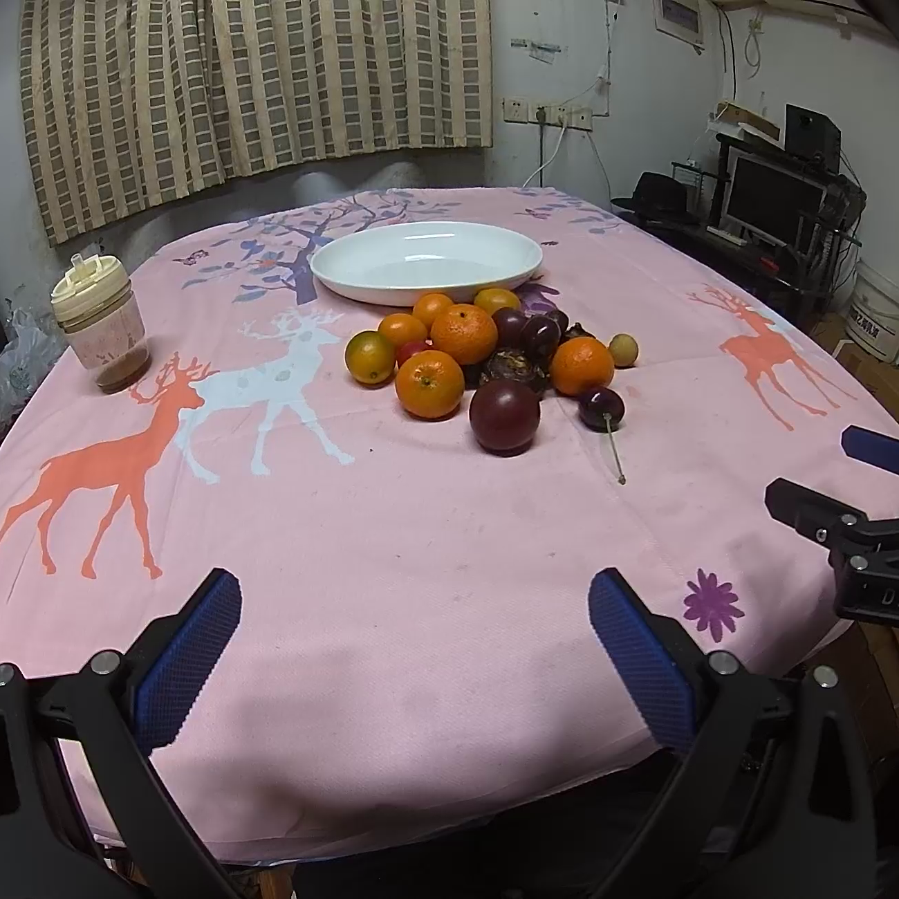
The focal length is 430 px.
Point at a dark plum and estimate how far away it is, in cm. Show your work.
Pixel: (504, 417)
Opposite edges: (504, 379), (504, 456)
Span in pixels = 456 − 379 = 77 px
Real span ≈ 4.4 cm
Depth = focal length × real span ÷ span in pixels = 430 × 4.4 ÷ 77 = 24.6 cm
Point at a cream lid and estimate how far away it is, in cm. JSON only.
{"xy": [90, 286], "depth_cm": 26.8}
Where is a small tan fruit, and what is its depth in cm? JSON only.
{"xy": [624, 350], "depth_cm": 29.8}
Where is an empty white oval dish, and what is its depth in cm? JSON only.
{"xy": [427, 263], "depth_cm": 46.9}
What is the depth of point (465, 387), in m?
0.293
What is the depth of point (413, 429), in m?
0.264
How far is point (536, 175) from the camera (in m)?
1.172
